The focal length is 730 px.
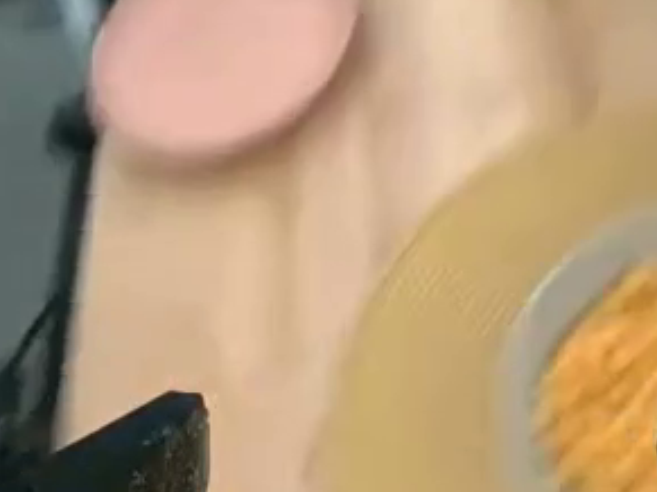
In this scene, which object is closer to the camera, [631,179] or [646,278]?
[646,278]

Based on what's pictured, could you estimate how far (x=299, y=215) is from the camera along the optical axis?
1.470 feet

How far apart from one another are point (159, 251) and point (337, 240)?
0.120 m

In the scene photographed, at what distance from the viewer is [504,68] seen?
451 mm

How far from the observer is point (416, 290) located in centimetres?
39.7

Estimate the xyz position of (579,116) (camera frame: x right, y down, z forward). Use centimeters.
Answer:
(14.6, -7.5, 41.7)

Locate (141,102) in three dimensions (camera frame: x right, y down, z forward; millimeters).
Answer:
(-133, -102, 540)

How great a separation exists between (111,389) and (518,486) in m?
0.240

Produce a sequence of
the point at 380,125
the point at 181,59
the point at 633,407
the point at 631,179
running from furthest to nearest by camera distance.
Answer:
the point at 181,59, the point at 380,125, the point at 631,179, the point at 633,407

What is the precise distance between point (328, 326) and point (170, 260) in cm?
12.0

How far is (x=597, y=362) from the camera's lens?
0.308m

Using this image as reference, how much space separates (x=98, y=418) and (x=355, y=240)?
7.16 inches

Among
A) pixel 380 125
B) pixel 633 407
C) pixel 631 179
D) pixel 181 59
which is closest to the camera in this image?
pixel 633 407

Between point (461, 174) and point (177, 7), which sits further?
point (177, 7)

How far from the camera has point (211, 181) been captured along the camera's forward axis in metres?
0.484

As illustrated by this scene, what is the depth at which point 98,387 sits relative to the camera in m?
0.438

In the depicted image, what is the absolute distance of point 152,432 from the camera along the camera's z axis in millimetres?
87

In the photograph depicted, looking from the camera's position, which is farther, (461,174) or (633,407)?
(461,174)

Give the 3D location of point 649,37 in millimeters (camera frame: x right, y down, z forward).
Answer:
(191, -124, 428)

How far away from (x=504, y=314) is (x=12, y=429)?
26.9cm

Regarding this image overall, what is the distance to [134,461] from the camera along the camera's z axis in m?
0.079

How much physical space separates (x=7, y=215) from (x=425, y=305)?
1401 millimetres

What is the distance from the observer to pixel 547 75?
0.438 meters
